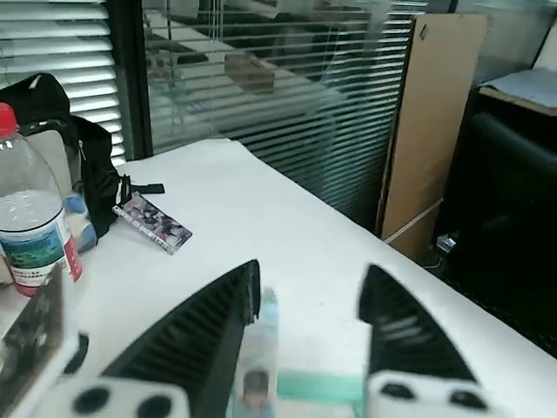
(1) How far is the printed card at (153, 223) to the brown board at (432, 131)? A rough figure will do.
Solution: 898 millimeters
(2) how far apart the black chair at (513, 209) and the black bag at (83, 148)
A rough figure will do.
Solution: 547 millimeters
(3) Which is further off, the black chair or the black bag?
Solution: the black chair
